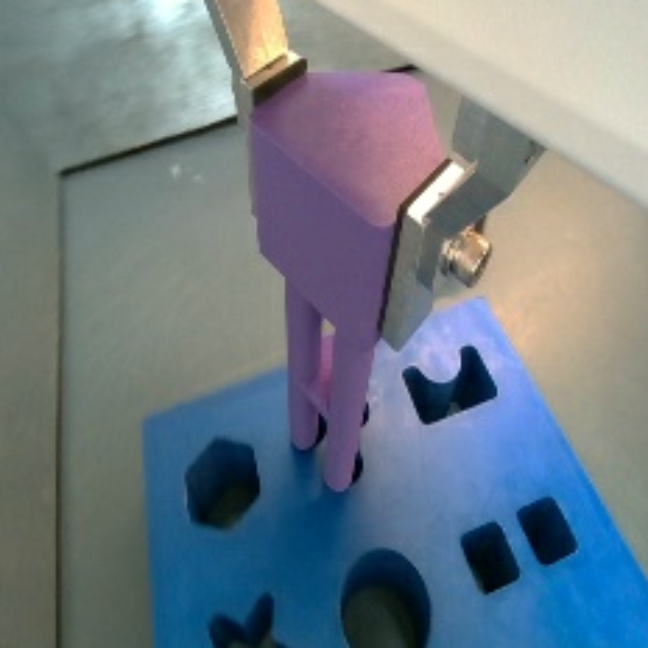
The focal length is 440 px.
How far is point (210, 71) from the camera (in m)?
0.50
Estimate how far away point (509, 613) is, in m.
0.20
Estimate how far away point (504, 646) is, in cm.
19.4
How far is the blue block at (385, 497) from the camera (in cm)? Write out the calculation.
Physical size: about 23.8 cm
Opposite edges: (146, 497), (596, 497)
Apparent size = 596 - 146 = 450 px
Distance from the camera = focal length * physical size / apparent size = 440 * 23.8 / 450 = 23.3 cm
